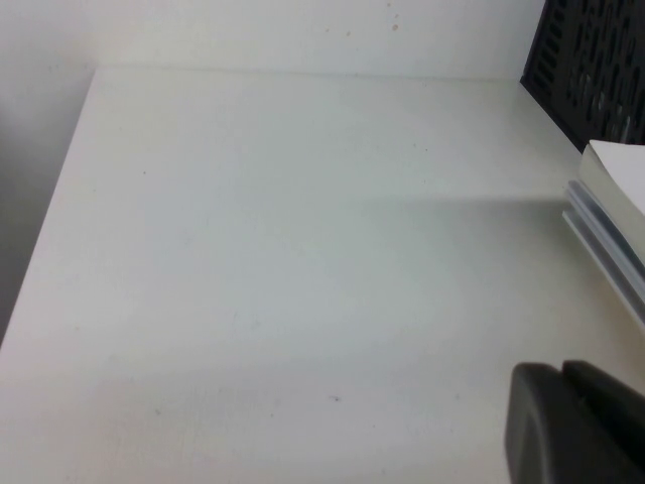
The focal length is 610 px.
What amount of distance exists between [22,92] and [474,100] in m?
0.425

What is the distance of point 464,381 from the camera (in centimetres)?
32.3

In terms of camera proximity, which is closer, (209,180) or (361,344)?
(361,344)

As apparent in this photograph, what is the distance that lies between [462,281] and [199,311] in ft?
0.539

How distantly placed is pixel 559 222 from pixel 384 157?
0.467ft

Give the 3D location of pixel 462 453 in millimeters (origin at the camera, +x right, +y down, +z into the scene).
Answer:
(68, 96, 289)

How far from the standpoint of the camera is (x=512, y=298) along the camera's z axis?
37.8cm

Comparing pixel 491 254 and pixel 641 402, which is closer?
pixel 641 402

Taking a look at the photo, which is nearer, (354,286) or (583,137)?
(354,286)

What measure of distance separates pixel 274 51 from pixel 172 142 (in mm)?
164

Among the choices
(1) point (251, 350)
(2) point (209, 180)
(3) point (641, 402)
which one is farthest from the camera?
(2) point (209, 180)

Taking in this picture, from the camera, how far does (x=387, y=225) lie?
1.389 feet

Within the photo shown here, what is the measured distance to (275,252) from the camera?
38.8 centimetres

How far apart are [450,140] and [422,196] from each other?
97mm

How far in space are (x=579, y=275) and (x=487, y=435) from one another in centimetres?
15.6

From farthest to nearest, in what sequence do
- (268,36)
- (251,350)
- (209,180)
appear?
(268,36) → (209,180) → (251,350)

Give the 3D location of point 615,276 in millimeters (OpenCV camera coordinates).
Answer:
(169, 15, 351)

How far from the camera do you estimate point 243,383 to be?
0.307 m

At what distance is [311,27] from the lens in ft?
1.873

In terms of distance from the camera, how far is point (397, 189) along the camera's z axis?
1.513 ft

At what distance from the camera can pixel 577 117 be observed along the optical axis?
0.545 m

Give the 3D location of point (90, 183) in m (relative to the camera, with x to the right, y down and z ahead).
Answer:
(-0.158, -0.047, 0.424)

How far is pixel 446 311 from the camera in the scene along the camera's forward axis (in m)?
0.363
